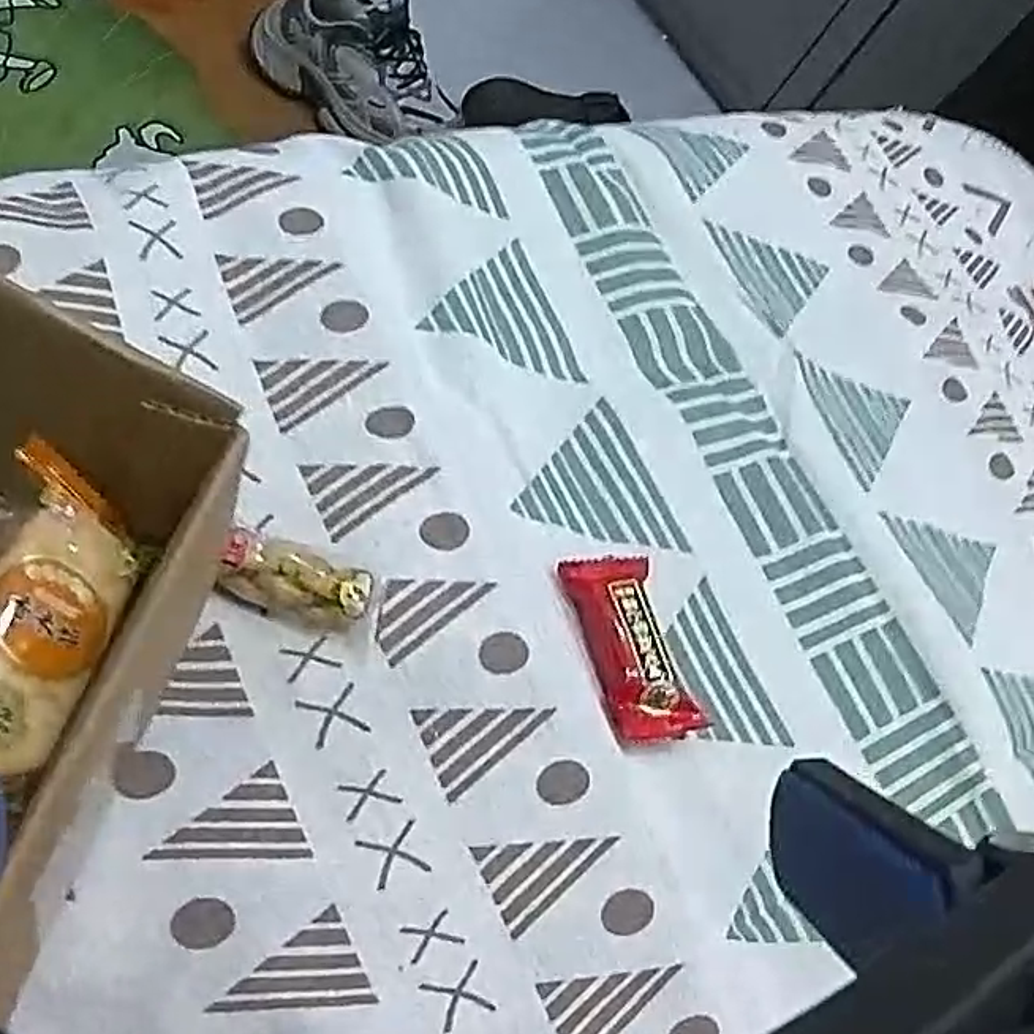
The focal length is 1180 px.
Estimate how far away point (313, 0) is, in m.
1.138
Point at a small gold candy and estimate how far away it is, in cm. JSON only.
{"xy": [301, 574], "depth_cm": 35.5}
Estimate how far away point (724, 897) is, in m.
0.357
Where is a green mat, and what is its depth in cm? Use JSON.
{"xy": [24, 52], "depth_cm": 107.9}
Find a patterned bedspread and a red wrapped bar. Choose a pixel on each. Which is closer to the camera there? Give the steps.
Patterned bedspread: at (720, 384), depth ≈ 49.2 cm
Red wrapped bar: at (633, 649), depth ≈ 38.4 cm
Comparison: 38.4 < 49.2
Answer: red wrapped bar
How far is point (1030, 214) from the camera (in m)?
0.684
